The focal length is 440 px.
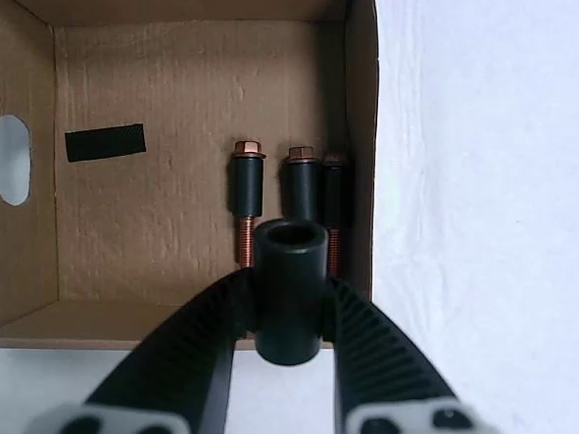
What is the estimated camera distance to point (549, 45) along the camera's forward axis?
0.818 ft

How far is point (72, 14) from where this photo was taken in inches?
9.93

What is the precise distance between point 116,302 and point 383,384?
22.0cm

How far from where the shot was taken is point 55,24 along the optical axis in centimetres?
26.4

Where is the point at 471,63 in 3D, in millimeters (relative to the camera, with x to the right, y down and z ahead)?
(105, -88, 253)

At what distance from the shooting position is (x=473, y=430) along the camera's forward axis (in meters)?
0.073

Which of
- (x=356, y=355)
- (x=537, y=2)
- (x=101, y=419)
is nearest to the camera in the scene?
(x=101, y=419)

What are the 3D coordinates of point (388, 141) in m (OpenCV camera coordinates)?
(0.058, -0.044, 0.259)

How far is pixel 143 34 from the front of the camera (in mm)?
264

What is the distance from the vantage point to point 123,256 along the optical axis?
0.271 metres

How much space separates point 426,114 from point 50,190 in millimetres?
227

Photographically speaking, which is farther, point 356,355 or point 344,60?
point 344,60

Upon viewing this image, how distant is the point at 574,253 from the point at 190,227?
0.742 feet

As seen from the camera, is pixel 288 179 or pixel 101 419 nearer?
pixel 101 419

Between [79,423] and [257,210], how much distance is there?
0.605ft

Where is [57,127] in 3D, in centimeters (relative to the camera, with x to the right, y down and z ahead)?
(-13.9, -5.3, 27.1)

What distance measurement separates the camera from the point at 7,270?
9.25 inches

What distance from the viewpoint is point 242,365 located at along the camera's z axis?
270mm

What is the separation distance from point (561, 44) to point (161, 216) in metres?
0.253

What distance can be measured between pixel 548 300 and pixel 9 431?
344 millimetres

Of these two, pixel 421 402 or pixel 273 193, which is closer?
pixel 421 402

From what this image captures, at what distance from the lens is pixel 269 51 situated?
259 mm

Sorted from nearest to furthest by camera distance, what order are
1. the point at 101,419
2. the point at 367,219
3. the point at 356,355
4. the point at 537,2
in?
1. the point at 101,419
2. the point at 356,355
3. the point at 367,219
4. the point at 537,2
